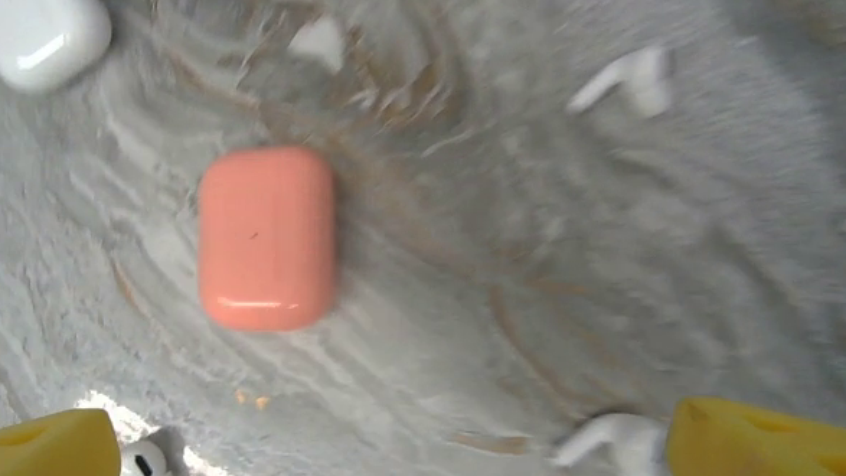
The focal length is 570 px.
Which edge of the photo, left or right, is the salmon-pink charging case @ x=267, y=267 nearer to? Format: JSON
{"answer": "left"}
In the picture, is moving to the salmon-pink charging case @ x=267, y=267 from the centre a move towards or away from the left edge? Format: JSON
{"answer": "towards"}
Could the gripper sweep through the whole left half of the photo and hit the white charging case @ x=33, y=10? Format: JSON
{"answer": "yes"}
